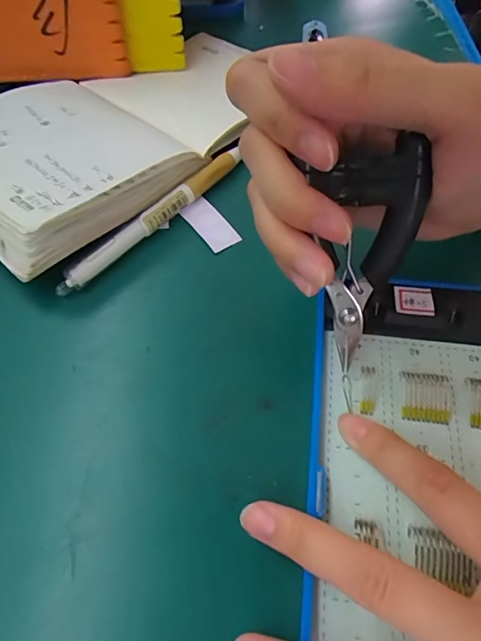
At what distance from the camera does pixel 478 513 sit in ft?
0.46

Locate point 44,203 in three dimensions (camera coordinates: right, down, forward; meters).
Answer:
(-0.094, -0.056, 0.210)

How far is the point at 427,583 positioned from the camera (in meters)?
0.13

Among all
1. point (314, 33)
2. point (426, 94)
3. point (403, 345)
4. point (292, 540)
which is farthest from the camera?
point (314, 33)

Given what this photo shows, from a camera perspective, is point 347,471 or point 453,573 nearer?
point 453,573

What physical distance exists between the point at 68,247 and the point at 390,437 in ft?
0.57

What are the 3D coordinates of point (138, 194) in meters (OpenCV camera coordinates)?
(-0.056, -0.069, 0.240)

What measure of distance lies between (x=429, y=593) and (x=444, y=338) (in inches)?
4.33

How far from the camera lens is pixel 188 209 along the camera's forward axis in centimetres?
25.5

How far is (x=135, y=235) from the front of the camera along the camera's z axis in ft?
0.78

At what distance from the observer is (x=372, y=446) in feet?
0.56

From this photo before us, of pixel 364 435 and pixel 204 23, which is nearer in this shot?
pixel 364 435

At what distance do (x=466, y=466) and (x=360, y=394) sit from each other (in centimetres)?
4.7

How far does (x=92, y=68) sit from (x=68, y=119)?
0.09 m

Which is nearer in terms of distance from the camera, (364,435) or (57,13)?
(364,435)

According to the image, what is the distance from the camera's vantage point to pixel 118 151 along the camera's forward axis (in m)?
0.25

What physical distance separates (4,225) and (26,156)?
0.162 ft

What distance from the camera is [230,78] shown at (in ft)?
0.47

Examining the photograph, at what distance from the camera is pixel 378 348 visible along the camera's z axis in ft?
0.67

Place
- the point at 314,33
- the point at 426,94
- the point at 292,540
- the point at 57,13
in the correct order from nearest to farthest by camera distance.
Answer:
1. the point at 426,94
2. the point at 292,540
3. the point at 57,13
4. the point at 314,33

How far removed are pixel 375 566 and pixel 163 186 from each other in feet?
0.68

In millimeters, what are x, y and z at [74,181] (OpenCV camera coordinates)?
(-85, -71, 224)

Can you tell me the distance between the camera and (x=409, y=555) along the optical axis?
0.16 meters
